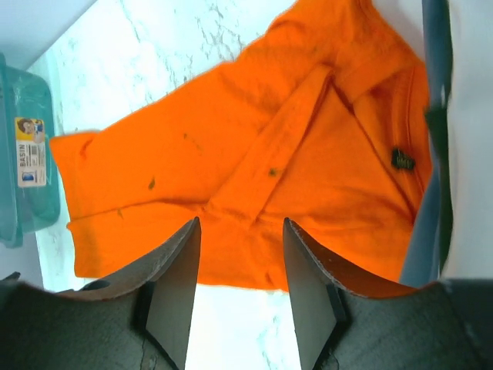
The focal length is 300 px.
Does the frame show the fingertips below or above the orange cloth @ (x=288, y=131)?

Below.

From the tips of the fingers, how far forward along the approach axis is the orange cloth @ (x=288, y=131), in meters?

About 0.131 meters.

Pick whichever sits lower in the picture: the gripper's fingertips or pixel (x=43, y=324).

Pixel (x=43, y=324).

